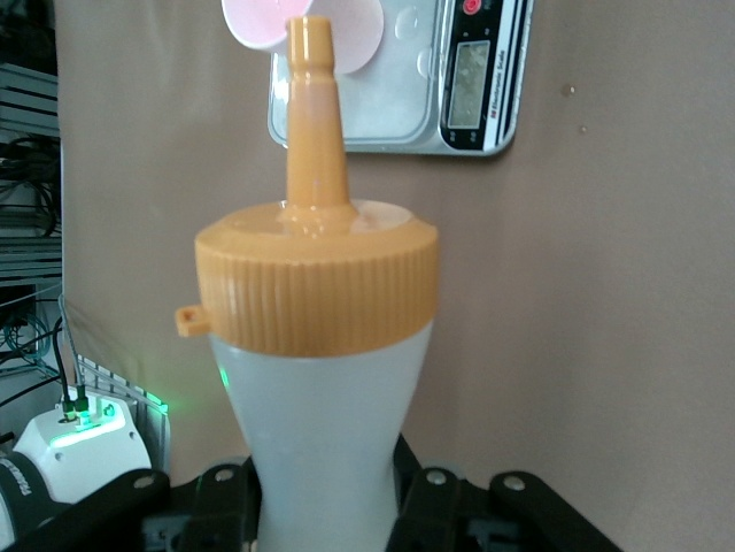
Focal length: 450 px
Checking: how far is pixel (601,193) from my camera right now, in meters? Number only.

0.276

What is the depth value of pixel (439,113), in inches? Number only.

11.9

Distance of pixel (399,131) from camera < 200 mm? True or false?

False

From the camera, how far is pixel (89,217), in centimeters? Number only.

59.8

